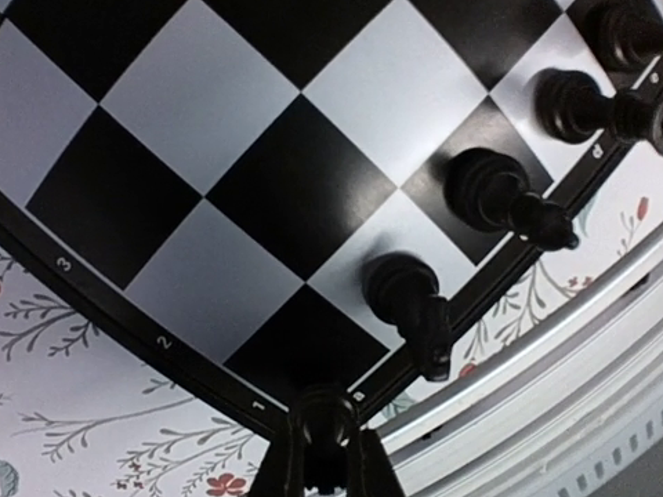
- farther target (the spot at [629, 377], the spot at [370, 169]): spot at [629, 377]
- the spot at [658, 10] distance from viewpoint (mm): 102
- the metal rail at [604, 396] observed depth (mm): 176
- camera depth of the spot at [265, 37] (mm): 91
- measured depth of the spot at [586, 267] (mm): 148
